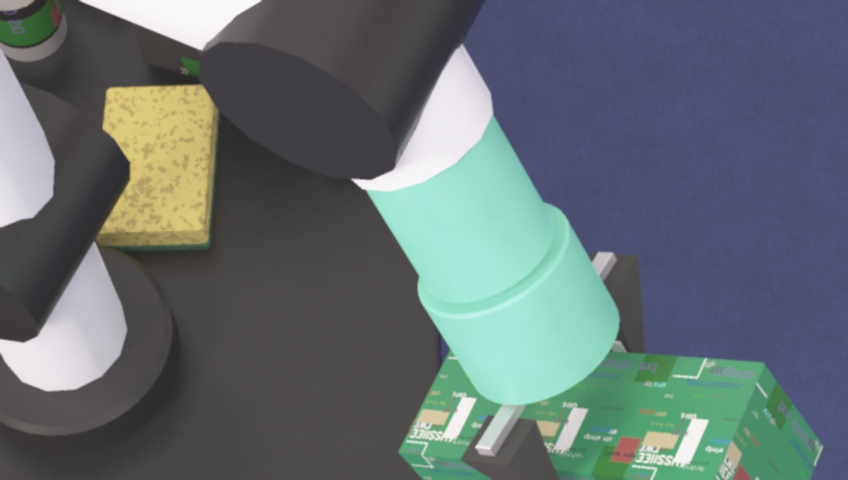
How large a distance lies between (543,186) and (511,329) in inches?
46.68

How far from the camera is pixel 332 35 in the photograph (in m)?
1.062

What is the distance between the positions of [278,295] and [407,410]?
11.4 cm

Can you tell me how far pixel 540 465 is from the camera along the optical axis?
48.09 inches

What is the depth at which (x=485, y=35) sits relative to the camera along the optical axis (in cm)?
245.0

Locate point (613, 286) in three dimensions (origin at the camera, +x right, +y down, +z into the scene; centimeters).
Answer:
(9.5, 2.3, 125.9)

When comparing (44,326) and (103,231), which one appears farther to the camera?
(103,231)

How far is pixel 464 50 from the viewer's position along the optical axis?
1.140 m

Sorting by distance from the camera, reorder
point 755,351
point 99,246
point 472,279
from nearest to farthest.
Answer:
point 472,279, point 99,246, point 755,351

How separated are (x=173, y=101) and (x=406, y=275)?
0.189m

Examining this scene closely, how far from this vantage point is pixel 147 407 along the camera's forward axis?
4.888 feet

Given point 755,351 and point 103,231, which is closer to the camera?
point 103,231

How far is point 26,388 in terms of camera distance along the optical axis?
4.865 ft

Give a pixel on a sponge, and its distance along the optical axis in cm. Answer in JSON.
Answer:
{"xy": [163, 167], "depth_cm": 156.0}

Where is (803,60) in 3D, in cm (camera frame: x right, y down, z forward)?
(36.1, -17.1, 240.1)

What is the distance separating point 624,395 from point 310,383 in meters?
0.310

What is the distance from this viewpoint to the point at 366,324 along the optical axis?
4.995 feet

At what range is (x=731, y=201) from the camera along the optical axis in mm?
2332
